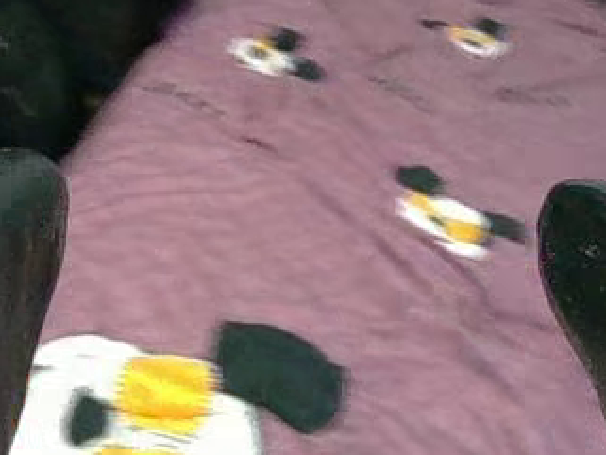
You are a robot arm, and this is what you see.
From this vantage point, how far off is the surface at 397,46? Report lengths in centimeters.
Answer:
Approximately 106.4 centimetres.
which is deeper the surface at 367,287 or the surface at 429,117
Answer:
The surface at 429,117.
Camera distance of the surface at 101,376? Report lengths in centimeters.
Answer:
Approximately 53.3 centimetres.
